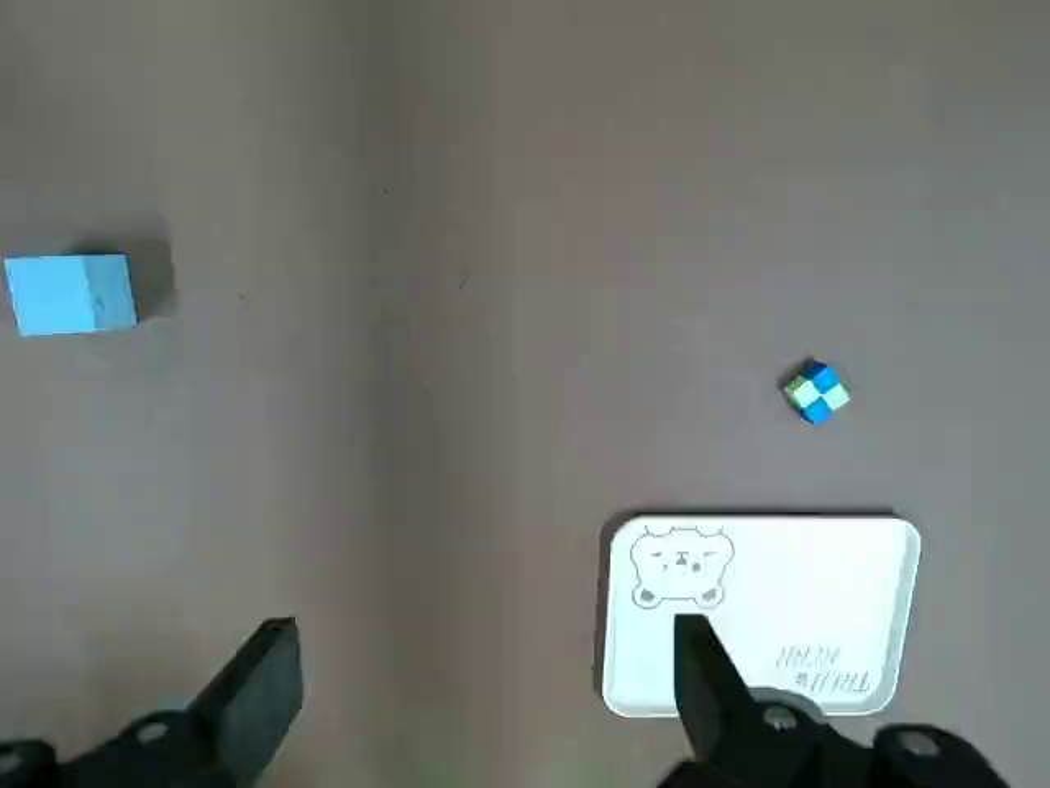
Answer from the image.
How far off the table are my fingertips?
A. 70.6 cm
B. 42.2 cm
B

